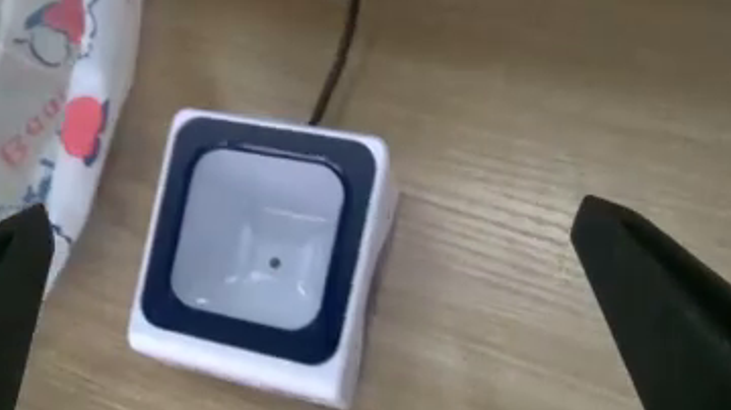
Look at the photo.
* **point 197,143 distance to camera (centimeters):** 27.2
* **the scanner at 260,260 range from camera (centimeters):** 26.4
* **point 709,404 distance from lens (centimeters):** 8.9
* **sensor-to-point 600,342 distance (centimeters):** 30.9
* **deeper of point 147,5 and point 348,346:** point 147,5
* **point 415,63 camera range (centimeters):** 35.2
